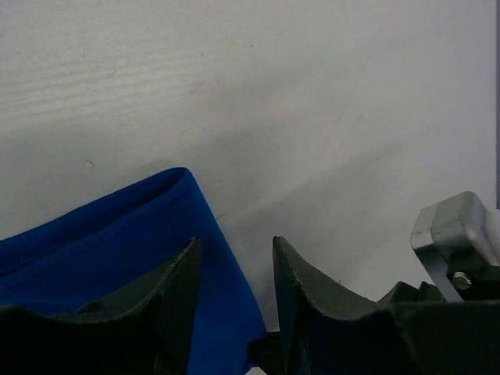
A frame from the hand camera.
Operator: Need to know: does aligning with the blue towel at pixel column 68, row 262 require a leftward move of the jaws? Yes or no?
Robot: yes
